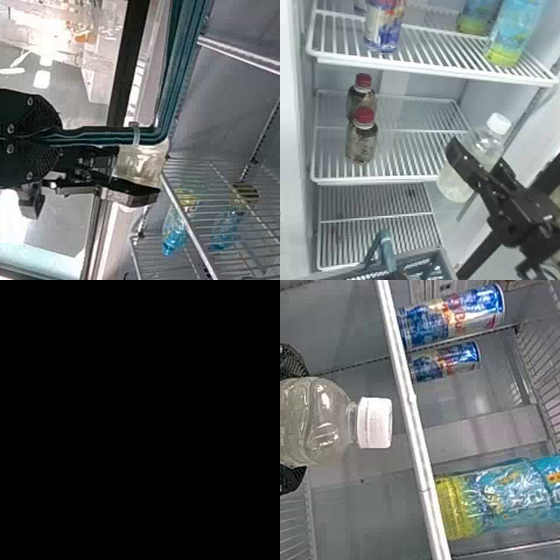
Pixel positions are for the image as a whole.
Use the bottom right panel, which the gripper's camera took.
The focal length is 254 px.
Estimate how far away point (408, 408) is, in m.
0.254
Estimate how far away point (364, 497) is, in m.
0.588
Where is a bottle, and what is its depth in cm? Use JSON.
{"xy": [280, 420], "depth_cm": 13.0}
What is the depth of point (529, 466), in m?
0.270
